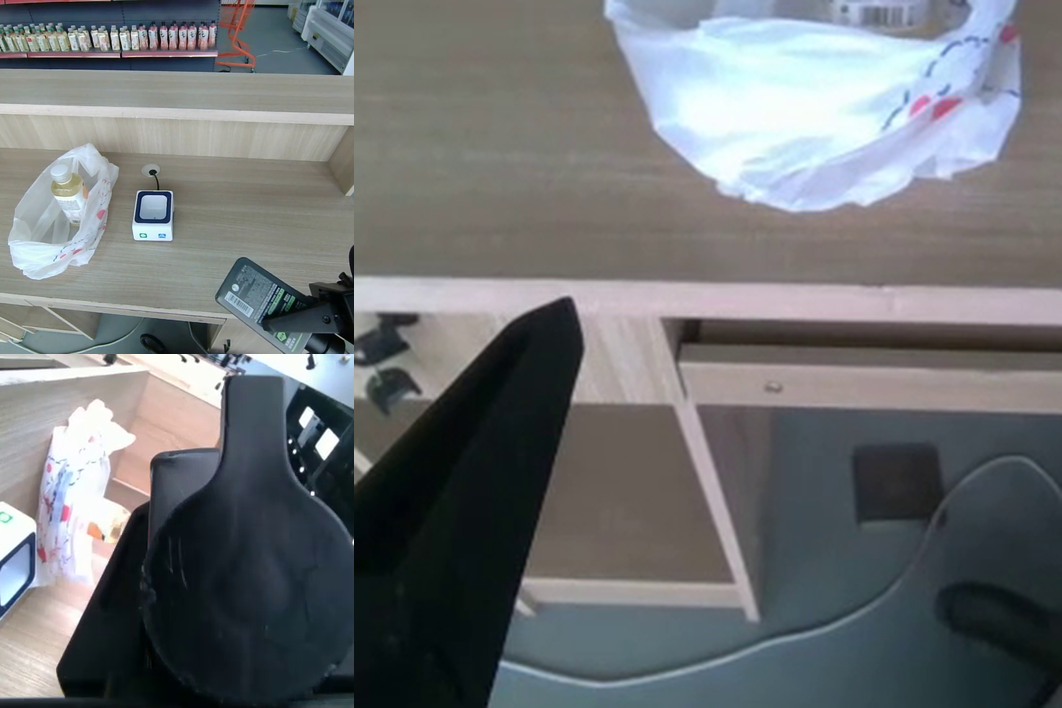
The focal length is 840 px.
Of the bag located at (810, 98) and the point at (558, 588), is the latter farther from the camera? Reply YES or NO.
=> YES
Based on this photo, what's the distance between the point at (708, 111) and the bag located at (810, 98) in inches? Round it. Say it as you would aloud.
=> two inches
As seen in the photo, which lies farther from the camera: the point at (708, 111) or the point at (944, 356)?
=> the point at (944, 356)
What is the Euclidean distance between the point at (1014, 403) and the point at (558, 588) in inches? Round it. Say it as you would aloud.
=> twenty-five inches
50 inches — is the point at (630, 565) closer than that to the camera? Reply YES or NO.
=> YES
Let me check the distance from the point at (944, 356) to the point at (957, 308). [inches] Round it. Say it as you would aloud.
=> four inches
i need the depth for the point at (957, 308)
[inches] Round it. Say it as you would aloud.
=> sixteen inches
